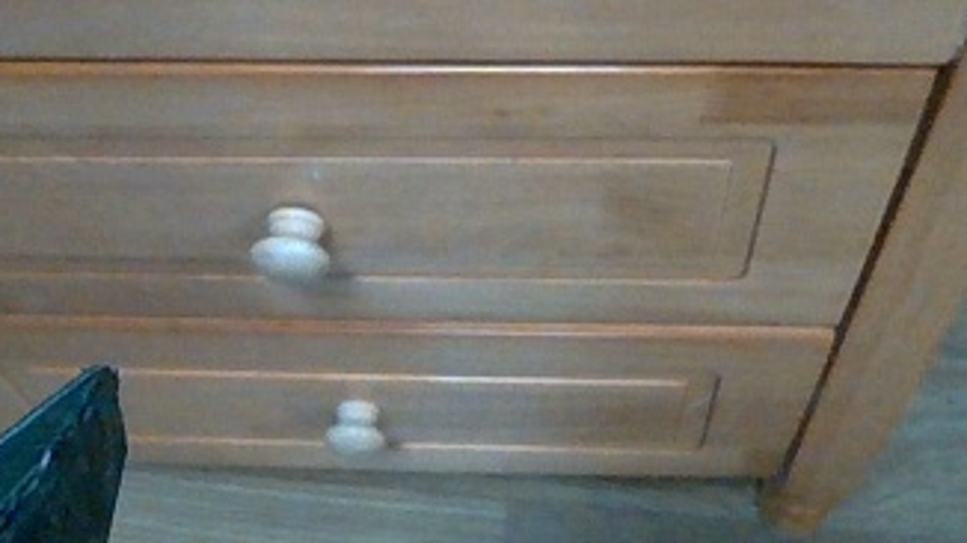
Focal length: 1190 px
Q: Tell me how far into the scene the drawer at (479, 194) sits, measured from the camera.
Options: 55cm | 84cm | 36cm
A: 36cm
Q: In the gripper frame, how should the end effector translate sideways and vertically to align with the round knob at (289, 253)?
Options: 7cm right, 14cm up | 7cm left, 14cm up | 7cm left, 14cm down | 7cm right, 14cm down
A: 7cm left, 14cm down
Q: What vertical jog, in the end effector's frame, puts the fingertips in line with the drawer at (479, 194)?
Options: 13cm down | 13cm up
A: 13cm down
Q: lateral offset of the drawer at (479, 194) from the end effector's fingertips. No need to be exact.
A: 1cm left
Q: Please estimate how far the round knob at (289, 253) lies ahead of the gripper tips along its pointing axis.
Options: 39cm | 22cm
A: 22cm
